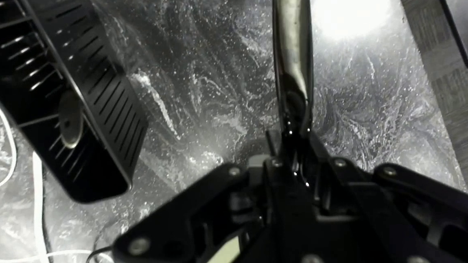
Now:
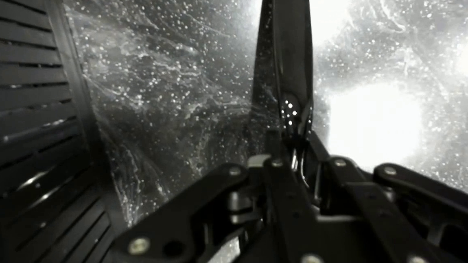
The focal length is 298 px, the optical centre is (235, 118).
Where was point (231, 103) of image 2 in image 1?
out of view
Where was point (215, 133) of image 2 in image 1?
[171, 3]
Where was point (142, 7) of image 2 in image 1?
out of view
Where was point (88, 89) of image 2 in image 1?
out of view
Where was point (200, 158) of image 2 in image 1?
[163, 21]
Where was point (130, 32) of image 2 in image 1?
out of view
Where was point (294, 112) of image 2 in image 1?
moved
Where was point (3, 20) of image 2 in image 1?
out of view
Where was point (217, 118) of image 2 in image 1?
out of view
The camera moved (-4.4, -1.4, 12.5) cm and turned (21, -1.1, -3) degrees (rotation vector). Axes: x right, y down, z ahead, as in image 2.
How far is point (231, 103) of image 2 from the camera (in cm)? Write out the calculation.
Same point in image 1: out of view, so can't triangulate
Depth by eye: about 20.3 cm
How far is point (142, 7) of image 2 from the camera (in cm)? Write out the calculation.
Same point in image 1: out of view, so can't triangulate
Depth by eye: about 19.3 cm
